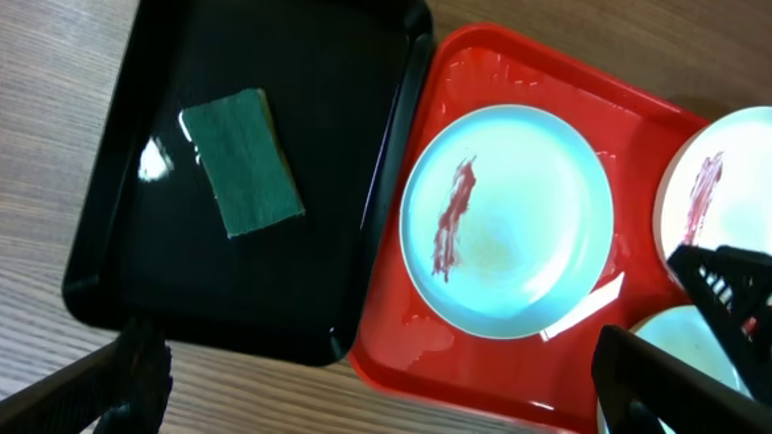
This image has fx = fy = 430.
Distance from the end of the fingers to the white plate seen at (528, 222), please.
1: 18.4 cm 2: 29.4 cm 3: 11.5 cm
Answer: 2
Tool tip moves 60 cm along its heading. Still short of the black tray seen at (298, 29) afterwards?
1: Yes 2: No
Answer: 2
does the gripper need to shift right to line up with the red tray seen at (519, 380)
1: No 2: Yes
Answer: 2
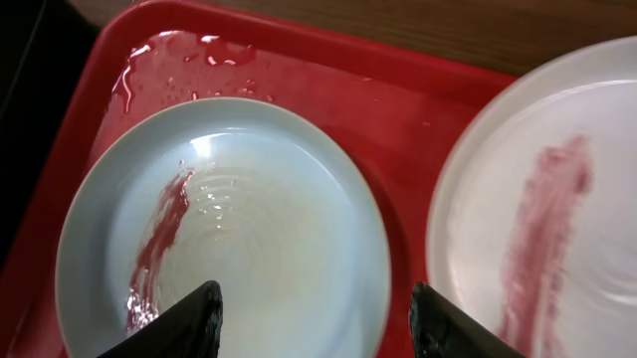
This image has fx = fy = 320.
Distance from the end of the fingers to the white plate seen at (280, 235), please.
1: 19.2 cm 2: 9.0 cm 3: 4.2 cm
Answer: 2
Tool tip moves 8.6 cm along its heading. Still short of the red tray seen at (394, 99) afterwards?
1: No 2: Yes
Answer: 2
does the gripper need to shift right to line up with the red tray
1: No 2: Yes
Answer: 2
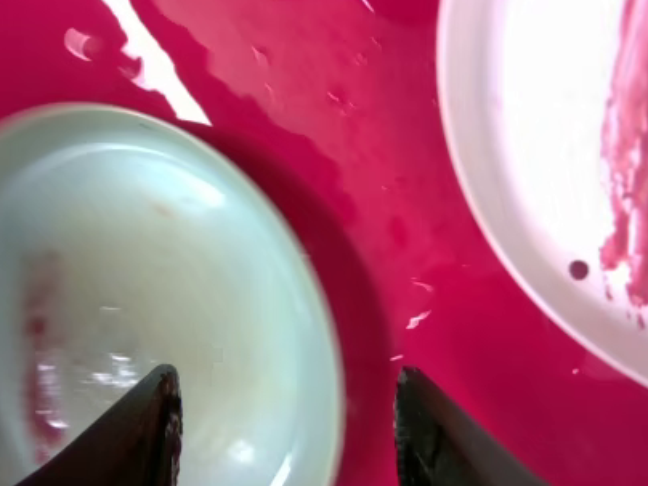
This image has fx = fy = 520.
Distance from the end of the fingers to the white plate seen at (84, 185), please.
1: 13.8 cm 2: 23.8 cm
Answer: 1
